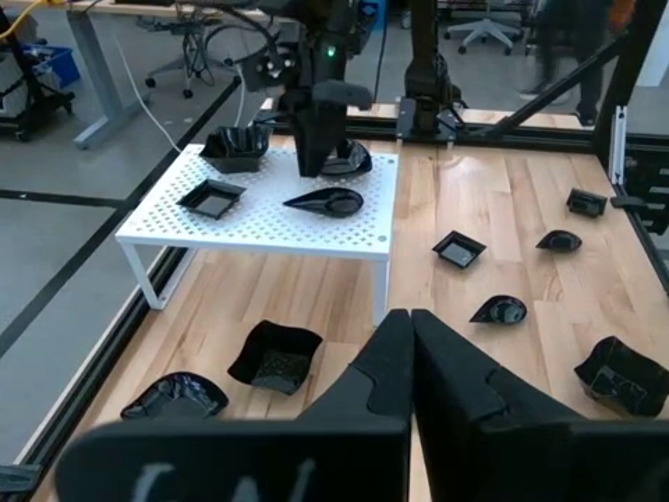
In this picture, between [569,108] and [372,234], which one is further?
[569,108]

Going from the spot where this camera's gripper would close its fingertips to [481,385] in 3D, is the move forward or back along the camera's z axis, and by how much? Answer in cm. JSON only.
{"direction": "back", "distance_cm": 4.2}

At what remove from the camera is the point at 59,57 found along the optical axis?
3014mm

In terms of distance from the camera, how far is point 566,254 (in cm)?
68.4

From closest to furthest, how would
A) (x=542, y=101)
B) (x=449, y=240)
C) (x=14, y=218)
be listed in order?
(x=449, y=240)
(x=542, y=101)
(x=14, y=218)

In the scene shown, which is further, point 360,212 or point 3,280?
point 3,280

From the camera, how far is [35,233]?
2.148 metres

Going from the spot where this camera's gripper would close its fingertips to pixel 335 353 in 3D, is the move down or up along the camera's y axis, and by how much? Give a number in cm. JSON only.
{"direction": "down", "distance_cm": 10.8}

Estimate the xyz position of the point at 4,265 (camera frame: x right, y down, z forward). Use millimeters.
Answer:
(-1373, 62, 1990)

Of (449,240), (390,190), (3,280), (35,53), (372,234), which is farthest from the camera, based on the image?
(35,53)

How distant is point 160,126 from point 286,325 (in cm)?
262.5

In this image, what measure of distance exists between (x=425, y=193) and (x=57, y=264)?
5.807ft

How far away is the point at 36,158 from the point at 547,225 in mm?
2836

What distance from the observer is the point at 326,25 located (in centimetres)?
46.8

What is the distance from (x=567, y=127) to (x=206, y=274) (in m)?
0.836

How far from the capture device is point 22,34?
115.76 inches

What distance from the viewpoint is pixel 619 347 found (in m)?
0.507

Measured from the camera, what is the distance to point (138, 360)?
573 mm

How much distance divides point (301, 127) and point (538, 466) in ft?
1.626

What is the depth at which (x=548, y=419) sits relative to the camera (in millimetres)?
56

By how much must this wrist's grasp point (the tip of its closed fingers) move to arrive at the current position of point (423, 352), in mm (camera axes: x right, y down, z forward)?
(-3, -1, -24)

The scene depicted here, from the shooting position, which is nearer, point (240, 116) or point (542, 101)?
point (542, 101)

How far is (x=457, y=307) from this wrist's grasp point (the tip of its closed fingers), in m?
0.531

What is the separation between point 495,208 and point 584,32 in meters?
3.478

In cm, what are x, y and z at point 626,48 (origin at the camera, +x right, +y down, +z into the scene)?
(52.4, -36.5, 76.5)

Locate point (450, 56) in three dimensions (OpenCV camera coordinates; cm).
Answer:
(95.9, -159.8, 364.3)

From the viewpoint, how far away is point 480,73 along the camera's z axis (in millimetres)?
3325
